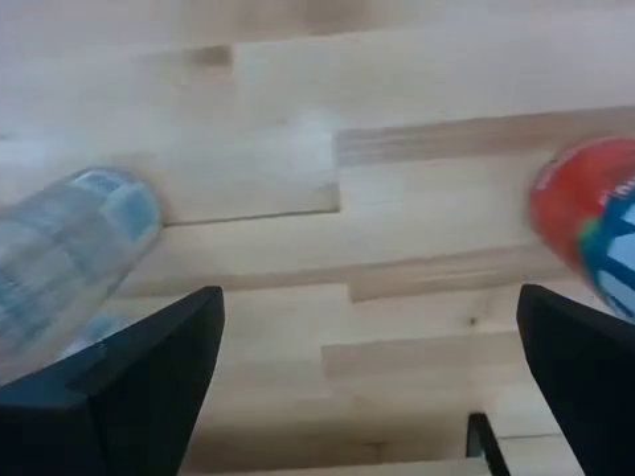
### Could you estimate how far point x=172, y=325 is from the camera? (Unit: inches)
3.2 in.

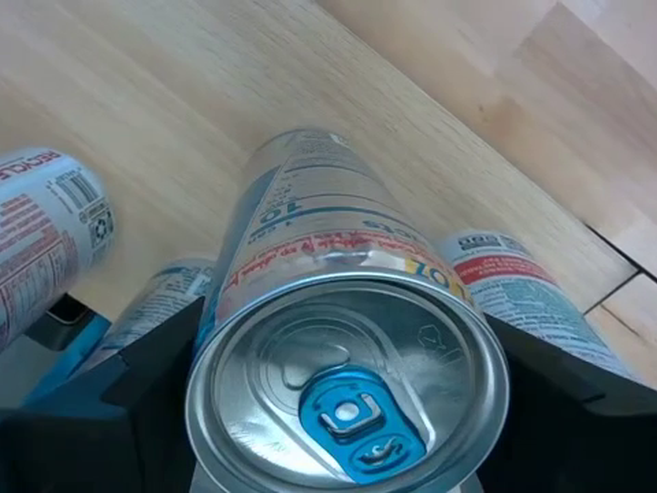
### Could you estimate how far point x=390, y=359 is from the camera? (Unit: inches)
2.9 in.

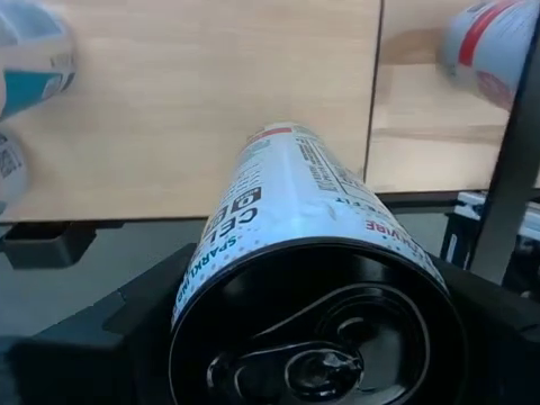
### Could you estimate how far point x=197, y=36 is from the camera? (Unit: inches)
7.7 in.

